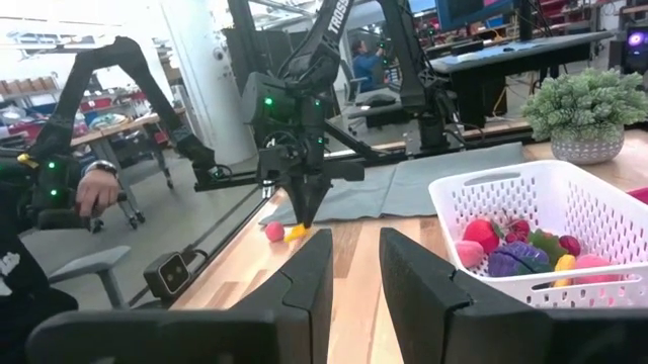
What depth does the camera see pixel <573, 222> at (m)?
Depth: 0.345 meters.

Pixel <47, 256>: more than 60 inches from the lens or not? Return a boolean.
true

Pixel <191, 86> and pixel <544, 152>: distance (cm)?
About 374.5 centimeters apart.

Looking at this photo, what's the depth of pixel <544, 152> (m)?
0.598 meters.

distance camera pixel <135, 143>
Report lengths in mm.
About 3529 millimeters from the camera.

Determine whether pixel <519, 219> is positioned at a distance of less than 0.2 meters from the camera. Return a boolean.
false

